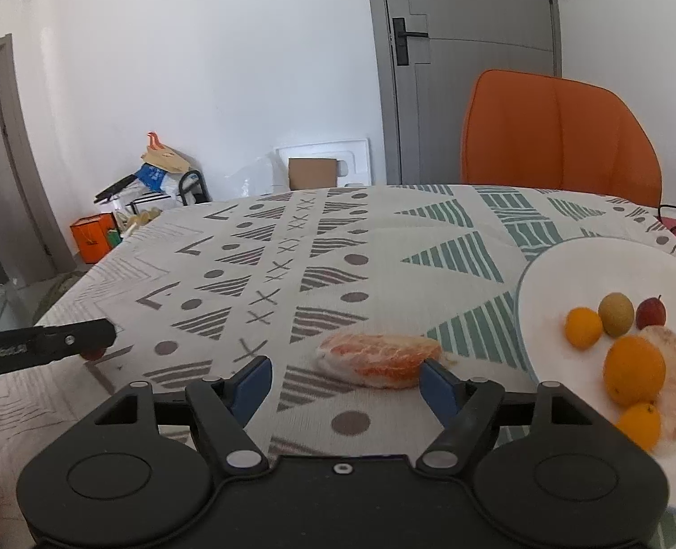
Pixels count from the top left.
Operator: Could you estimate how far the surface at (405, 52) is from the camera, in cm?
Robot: 120.6 cm
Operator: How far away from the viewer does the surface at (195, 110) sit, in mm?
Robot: 1475 mm
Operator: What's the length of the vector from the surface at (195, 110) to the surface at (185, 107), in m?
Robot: 0.064 m
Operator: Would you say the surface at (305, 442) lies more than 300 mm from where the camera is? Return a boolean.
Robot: false
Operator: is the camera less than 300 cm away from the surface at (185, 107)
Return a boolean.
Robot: true
